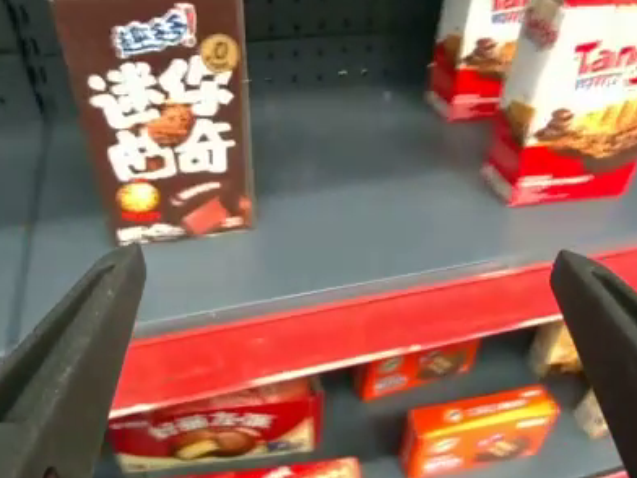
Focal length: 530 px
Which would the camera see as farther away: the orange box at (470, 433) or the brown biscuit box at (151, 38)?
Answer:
The orange box
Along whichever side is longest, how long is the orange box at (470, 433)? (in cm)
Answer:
18.6 centimetres
